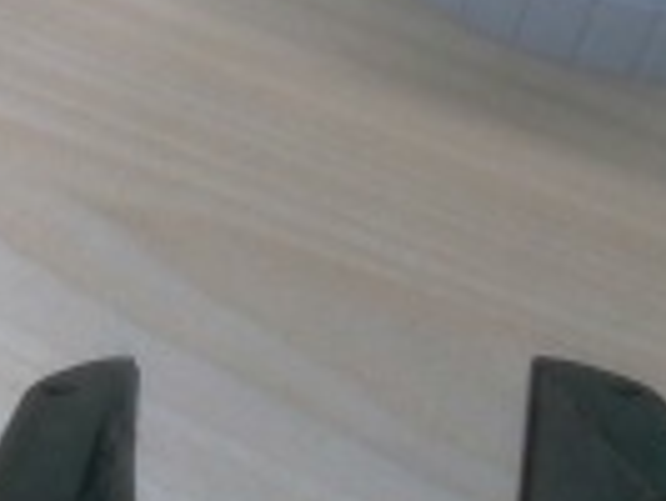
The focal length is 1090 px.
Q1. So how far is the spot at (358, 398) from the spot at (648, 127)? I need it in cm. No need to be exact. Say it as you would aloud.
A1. Seven centimetres.

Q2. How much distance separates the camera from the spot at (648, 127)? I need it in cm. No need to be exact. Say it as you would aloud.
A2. Eighteen centimetres.

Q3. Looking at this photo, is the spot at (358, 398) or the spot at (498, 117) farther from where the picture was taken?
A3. The spot at (498, 117).

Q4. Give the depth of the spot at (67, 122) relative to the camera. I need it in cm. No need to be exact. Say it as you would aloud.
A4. Seventeen centimetres.

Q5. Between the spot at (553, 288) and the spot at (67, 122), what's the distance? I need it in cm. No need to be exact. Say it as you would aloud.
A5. Eight centimetres.

